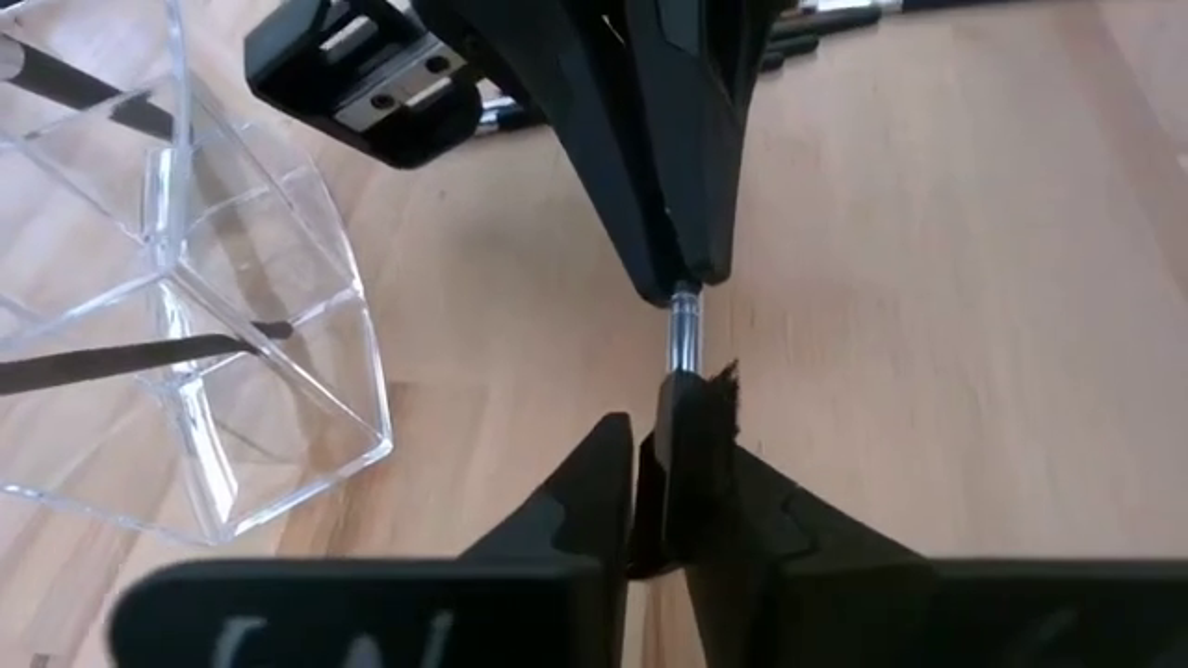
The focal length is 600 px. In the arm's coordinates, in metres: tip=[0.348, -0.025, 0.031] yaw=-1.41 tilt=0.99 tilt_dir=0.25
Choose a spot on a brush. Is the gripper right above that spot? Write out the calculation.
Brush: at (684, 340)
Going straight down, the gripper lands at: (667, 520)
Gap right in the image: about 0.007 m
Gap up in the image: about 0.012 m
Image right, in the arm's axes = (cos(yaw), sin(yaw)) = (cos(-1.41), sin(-1.41)) = (0.160, -0.987)
Image up, in the arm's axes = (-sin(yaw), cos(yaw)) = (0.987, 0.160)
Move = gap right * image right + gap up * image up = 0.007 * (0.160, -0.987) + 0.012 * (0.987, 0.160) = (0.013, -0.005) m
Target = tip + move = (0.348, -0.025) + (0.013, -0.005) = (0.361, -0.030) m
Length of the move = sqrt(0.013^2 + (-0.005)^2) = 0.014 m
Lined up (within 0.02 m)? 0.014 < 0.02, so yes
